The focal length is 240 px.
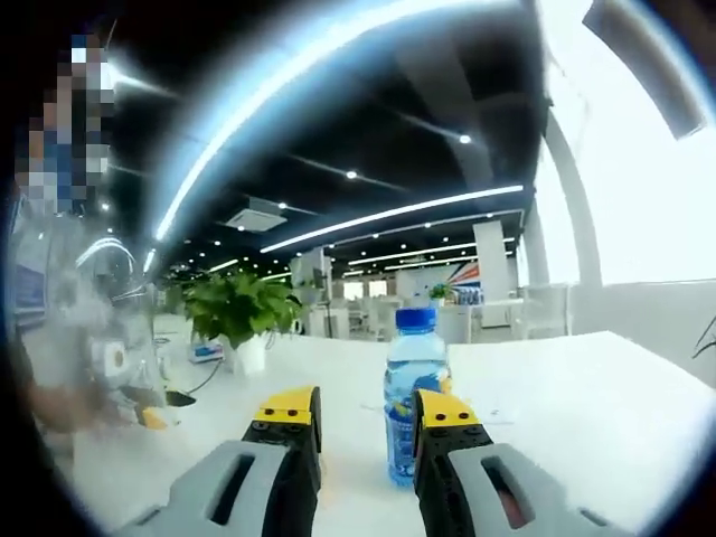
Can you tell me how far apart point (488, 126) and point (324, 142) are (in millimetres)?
1967

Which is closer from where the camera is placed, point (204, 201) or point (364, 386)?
point (364, 386)

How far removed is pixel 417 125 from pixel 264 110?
5.477 ft

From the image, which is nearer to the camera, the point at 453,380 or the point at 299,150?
the point at 453,380

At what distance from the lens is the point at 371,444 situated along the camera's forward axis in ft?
0.93

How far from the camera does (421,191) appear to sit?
352.3 centimetres

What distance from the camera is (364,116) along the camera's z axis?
210.8cm

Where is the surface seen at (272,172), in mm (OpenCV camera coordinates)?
(-1274, -1377, 2836)

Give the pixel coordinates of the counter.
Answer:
[582, 425]

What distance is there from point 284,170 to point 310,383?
2977mm

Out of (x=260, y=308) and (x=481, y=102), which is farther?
(x=481, y=102)

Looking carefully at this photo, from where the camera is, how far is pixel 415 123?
2194 millimetres

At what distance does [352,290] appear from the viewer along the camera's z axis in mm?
5073

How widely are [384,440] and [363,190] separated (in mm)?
3507

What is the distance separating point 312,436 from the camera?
0.07 m

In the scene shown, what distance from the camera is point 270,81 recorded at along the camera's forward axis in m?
1.41

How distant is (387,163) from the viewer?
2888 millimetres

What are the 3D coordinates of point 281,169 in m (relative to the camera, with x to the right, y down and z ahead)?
(-1.131, -1.397, 2.804)
